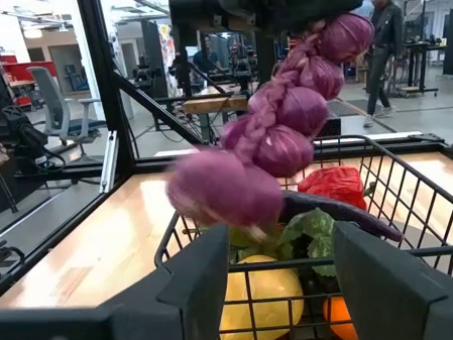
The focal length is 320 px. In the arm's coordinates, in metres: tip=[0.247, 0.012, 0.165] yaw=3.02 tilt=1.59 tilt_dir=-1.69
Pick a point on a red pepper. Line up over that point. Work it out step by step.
Red pepper: pixel (333, 184)
Going straight down, the gripper lands: below the image
Error right in the image ≈ 0.071 m
Error up in the image ≈ 0.257 m
Image right, in the arm's axes = (cos(yaw), sin(yaw)) = (cos(3.02), sin(3.02)) = (-0.993, 0.121)
Image up, in the arm's axes = (-sin(yaw), cos(yaw)) = (-0.121, -0.993)
Move = error right × image right + error up × image up = 0.071 × (-0.993, 0.121) + 0.257 × (-0.121, -0.993) = (-0.102, -0.247) m
Goal = tip + move = (0.247, 0.012) + (-0.102, -0.247) = (0.145, -0.235) m
Length of the move = √((-0.102)² + (-0.247)²) = 0.267 m
Lined up before the move (within 0.02 m)? 0.267 ≥ 0.02, so no
